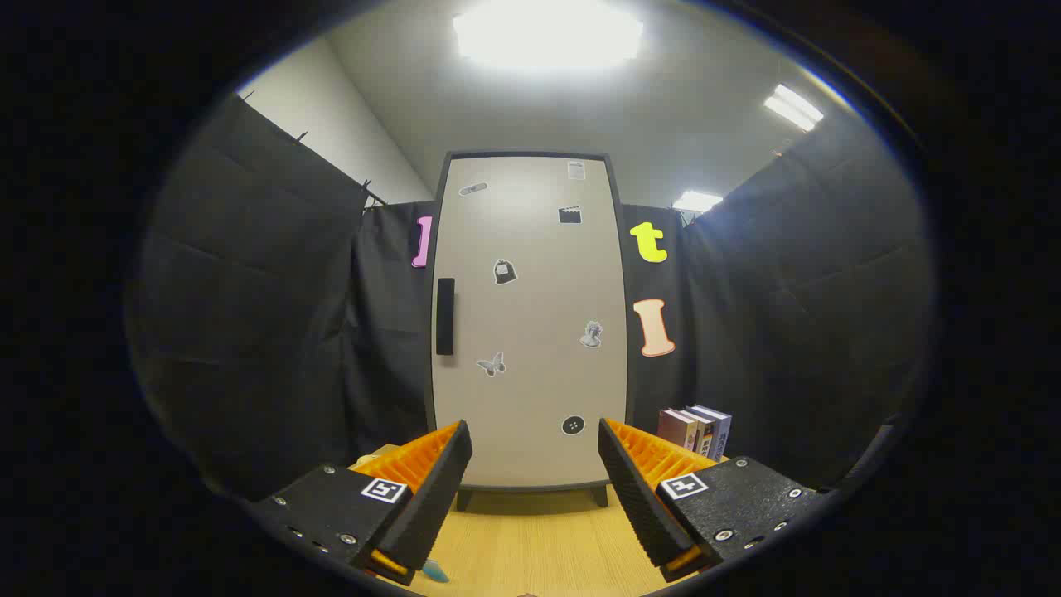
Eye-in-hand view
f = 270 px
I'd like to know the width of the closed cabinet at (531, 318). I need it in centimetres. roughly 32.6 centimetres
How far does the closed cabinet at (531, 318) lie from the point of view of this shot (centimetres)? Approximately 44.3 centimetres.
